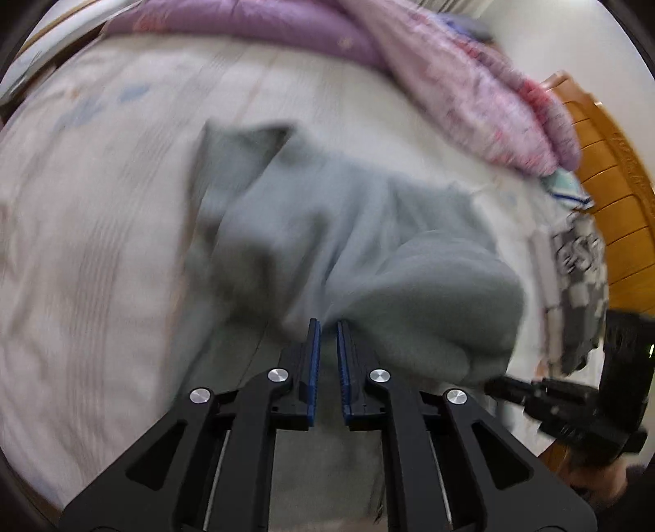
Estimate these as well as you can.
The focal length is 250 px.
Quick one: depth of the spot at column 475, row 143? Answer in cm. Just the number.
41.8
In terms of depth, which comes first from the camera: the spot at column 172, row 445 or the spot at column 274, row 92?
spot at column 172, row 445
Report the depth value at the spot at column 212, row 207. Answer in cm. Just the number.
17.8
Along the viewing direction, how far away is the spot at column 450, row 367? Answer in cm. Just the number.
13.0
Is the separation between the spot at column 313, row 199 and the camera under 28 cm?
Yep.
Does the gap between the lens and the spot at column 366, row 217 exceed 10 cm?
Yep.
